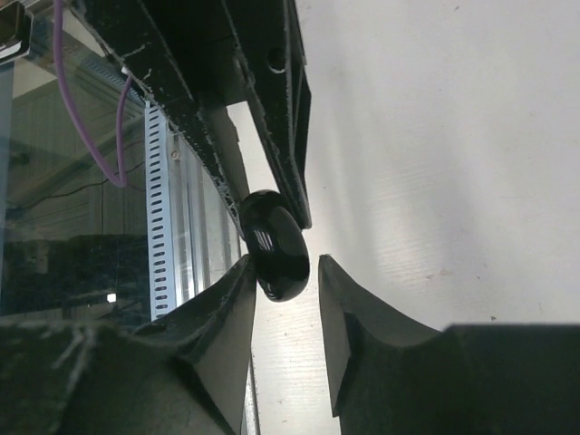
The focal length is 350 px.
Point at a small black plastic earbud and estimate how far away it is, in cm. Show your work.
Position in the image: (275, 240)
Edge pixels: (258, 192), (293, 296)
Size in the image = √((293 − 258)² + (296 − 192)²) = 110 px
Real size ≈ 4.8 cm
Depth = focal length × real size ÷ size in the image = 350 × 4.8 ÷ 110 = 15.3 cm
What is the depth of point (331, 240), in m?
0.361
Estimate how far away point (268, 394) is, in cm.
35.7
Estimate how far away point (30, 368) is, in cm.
3.1
